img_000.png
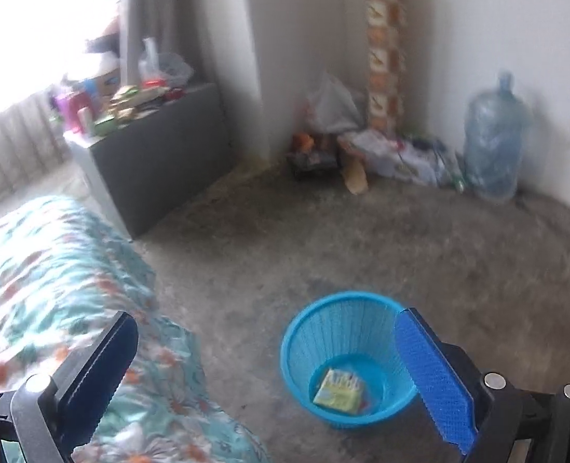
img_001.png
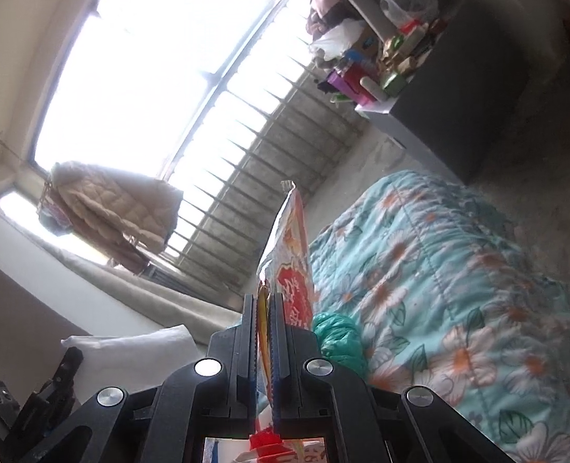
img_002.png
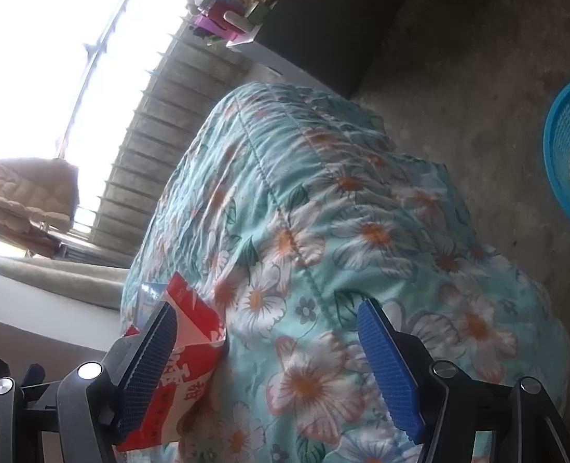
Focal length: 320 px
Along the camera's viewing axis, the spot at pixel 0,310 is 93.5 centimeters out.
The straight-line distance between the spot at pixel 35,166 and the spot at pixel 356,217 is 213.0 centimeters.
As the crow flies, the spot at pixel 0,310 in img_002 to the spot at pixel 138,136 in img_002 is 151.5 centimeters.
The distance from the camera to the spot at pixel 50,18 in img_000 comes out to 126.9 centimeters.
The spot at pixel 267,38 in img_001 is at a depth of 187.2 centimeters.
